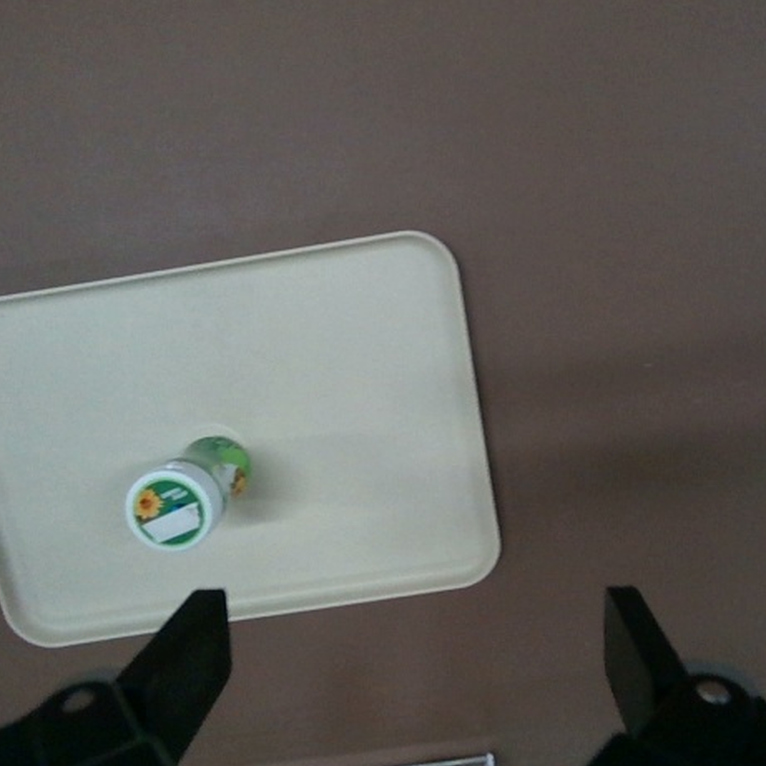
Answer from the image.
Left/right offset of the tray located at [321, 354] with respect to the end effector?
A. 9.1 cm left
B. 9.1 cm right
A
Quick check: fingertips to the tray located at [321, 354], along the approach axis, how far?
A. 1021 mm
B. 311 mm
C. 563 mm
B
